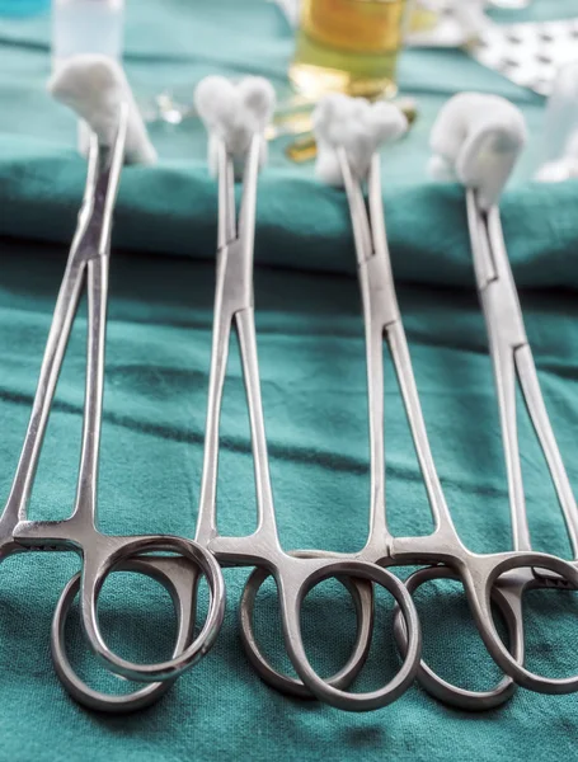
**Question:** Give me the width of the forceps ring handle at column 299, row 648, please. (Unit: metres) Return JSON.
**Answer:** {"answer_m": 0.029}

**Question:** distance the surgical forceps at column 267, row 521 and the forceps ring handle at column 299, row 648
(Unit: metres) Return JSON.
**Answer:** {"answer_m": 0.036}

